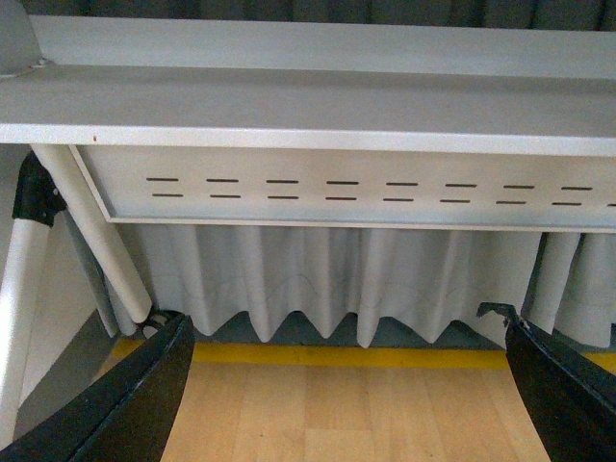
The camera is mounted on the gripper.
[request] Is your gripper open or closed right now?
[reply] It's open, with its two dark fingers well apart.
[request] what is distance of the spot at pixel (188, 71) to the camera
Give it in cm. A rough figure will do. Format: JSON
[reply] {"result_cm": 55}
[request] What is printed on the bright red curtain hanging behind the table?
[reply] The curtain is pale grey, not red.
[request] How much farther away does the spot at pixel (269, 303) sit than the slanting white leg seen at (91, 232) in cm? A rough figure will do. Format: JSON
[reply] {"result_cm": 19}
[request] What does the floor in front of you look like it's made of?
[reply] It looks like light-coloured wood or a wood-effect covering.
[request] Guess how far the spot at pixel (561, 423) is from the lens. Give it in cm. A rough figure will do. Format: JSON
[reply] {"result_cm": 8}
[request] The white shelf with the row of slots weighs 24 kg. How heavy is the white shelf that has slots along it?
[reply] 24 kg
